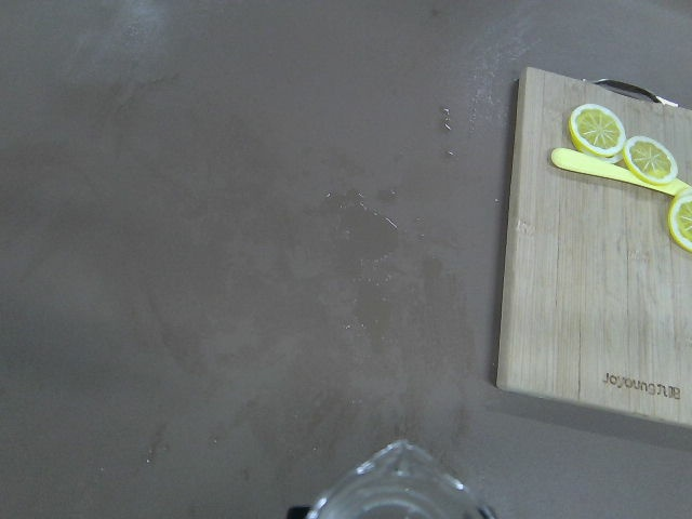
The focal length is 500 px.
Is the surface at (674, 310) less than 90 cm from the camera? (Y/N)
Y

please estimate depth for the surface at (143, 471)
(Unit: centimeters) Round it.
I'd estimate 35 cm.

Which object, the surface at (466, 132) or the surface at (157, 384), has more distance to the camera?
The surface at (466, 132).

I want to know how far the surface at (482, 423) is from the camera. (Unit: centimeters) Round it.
That's 40 cm.

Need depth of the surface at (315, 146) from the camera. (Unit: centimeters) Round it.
That's 46 cm.

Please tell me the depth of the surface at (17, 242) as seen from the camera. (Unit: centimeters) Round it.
Its depth is about 39 cm.

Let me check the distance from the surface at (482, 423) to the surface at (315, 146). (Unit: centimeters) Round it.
That's roughly 28 cm.

